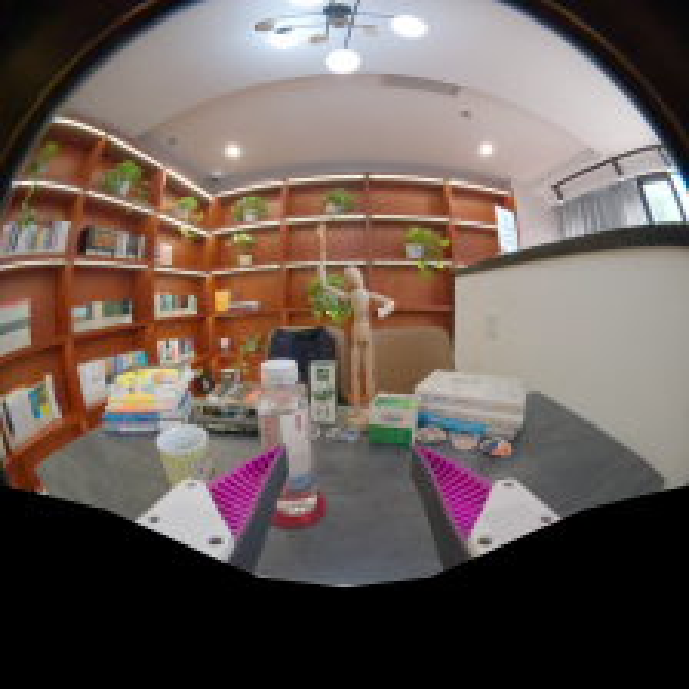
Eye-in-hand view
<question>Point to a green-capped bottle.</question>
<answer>Not in frame.</answer>
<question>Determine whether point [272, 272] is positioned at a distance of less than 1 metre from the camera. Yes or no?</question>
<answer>No.</answer>
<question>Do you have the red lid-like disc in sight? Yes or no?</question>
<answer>Yes.</answer>
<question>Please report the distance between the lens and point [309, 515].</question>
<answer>Around 0.28 metres.</answer>
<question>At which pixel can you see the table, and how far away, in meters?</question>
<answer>[370, 530], 0.26 metres</answer>
